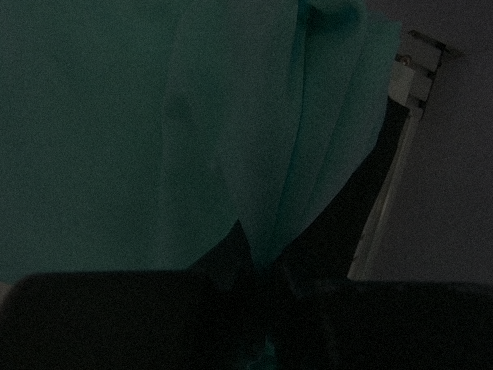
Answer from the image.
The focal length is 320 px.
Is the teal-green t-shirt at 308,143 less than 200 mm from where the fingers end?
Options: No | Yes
Yes

